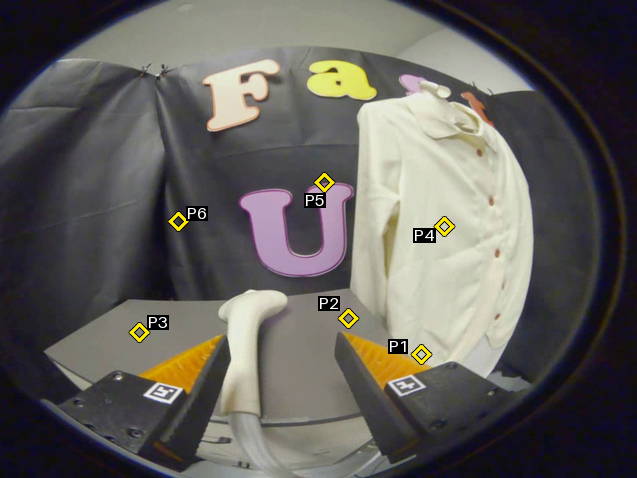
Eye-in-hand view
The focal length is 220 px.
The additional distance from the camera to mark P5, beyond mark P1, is 32 centimeters.
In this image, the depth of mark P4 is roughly 29 centimeters.
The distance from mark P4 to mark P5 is 41 centimeters.
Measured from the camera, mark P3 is 24 centimeters away.
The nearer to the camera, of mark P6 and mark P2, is mark P2.
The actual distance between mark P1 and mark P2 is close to 16 centimeters.
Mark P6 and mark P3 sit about 40 centimeters from each other.
